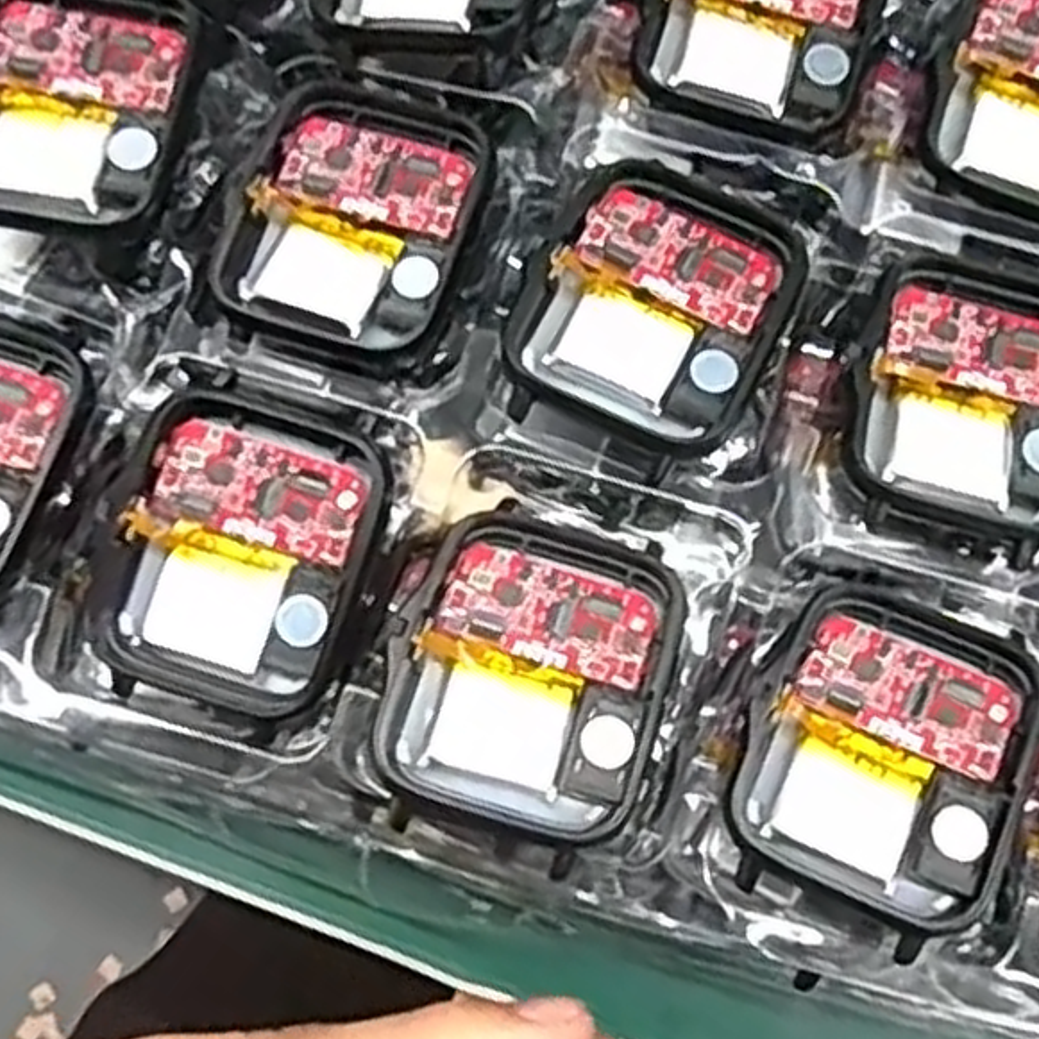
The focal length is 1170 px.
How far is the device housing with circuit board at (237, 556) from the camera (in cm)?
17.1
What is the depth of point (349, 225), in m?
0.182
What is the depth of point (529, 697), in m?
0.161
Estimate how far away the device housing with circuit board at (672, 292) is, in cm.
17.9
